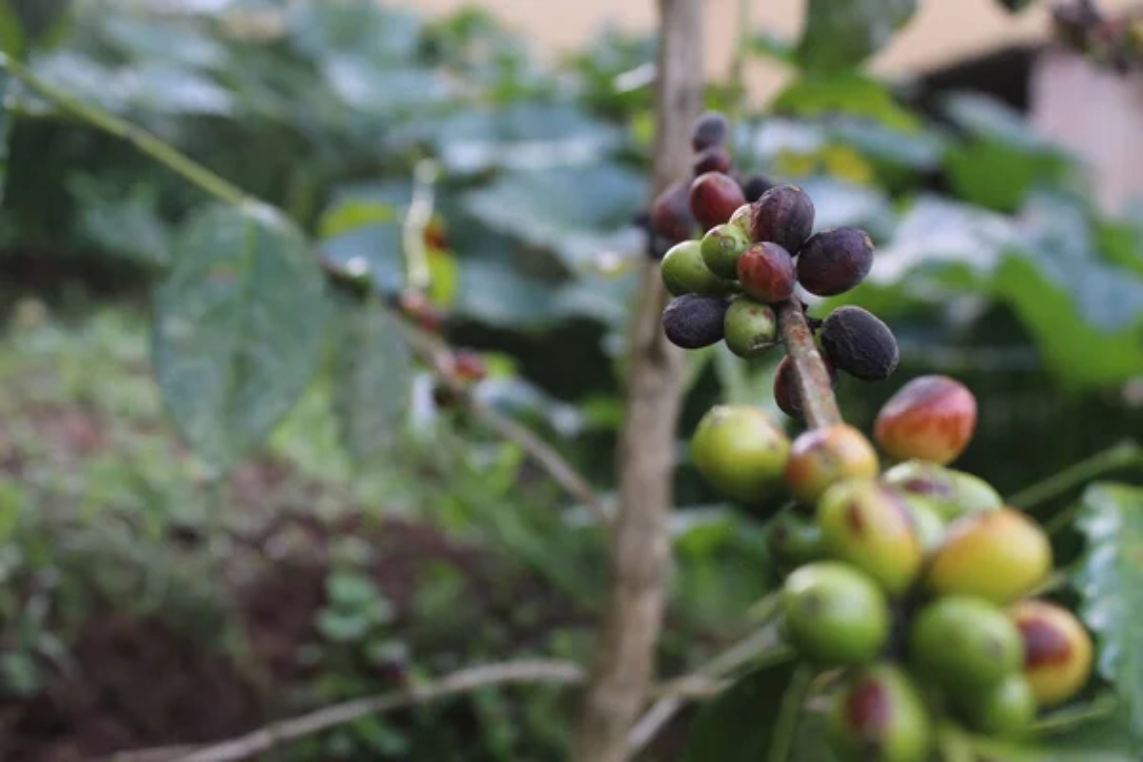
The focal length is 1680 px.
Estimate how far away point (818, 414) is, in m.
0.221
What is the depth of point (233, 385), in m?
0.447
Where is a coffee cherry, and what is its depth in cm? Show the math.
Pixel: (991, 557)
Edges: (926, 572), (1050, 545)
Apparent span = √((1050 - 926)² + (572 - 545)²) = 127 px
Real span ≈ 1.6 cm
Depth = focal length · real span / apparent span = 1680 · 1.6 / 127 = 21.2 cm
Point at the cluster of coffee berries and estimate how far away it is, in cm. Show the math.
Pixel: (762, 271)
Edges: (671, 187), (884, 378)
Apparent span = √((884 - 671)² + (378 - 187)²) = 286 px
Real span ≈ 4.1 cm
Depth = focal length · real span / apparent span = 1680 · 4.1 / 286 = 24.1 cm
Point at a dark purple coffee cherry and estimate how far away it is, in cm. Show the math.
Pixel: (835, 261)
Edges: (801, 282), (869, 239)
Apparent span = √((869 - 801)² + (282 - 239)²) = 80 px
Real span ≈ 1.2 cm
Depth = focal length · real span / apparent span = 1680 · 1.2 / 80 = 25.2 cm
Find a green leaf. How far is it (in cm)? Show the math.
Pixel: (237, 328)
Edges: (218, 465), (254, 206)
Apparent span = √((254 - 218)² + (465 - 206)²) = 261 px
Real span ≈ 7.0 cm
Depth = focal length · real span / apparent span = 1680 · 7.0 / 261 = 45.1 cm
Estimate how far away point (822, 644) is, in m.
0.203
